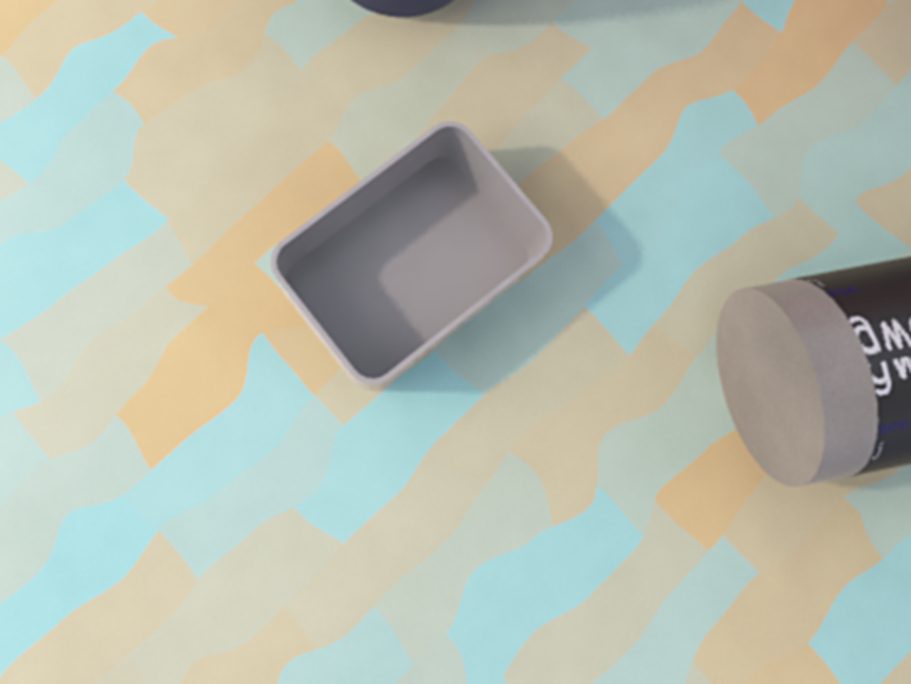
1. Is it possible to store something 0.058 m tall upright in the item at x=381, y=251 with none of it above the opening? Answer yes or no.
no
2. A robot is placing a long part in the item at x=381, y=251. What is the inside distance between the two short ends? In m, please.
0.073
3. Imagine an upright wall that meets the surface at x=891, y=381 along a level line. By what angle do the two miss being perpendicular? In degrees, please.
9
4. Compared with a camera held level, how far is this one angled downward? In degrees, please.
81
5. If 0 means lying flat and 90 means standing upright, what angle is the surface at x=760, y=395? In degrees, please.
90
